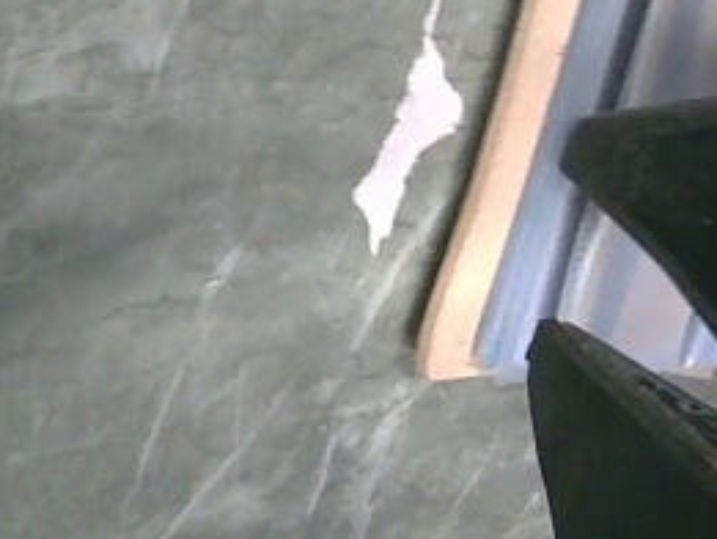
Query: Would you say the surface at x=179, y=9 lies more than 11 cm from where the camera is? Answer yes or no.
Result: Yes
Query: Would you say the surface at x=64, y=92 lies more than 30 cm from where the camera is? Answer yes or no.
Result: No
Query: Would you say the surface at x=298, y=166 lies more than 35 cm from where the camera is? Answer yes or no.
Result: No
Query: Would you say the surface at x=298, y=94 lies more than 10 cm from where the camera is? Answer yes or no.
Result: Yes
Query: Would you say the surface at x=504, y=468 lies more than 30 cm from where the camera is? Answer yes or no.
Result: No
Query: Would you say the surface at x=50, y=210 lies more than 30 cm from where the camera is? Answer yes or no.
Result: No
Query: Say the depth of the surface at x=215, y=177. Round it. Reply in plain English.
Result: From where the picture was taken, the surface at x=215, y=177 is about 18 cm away.
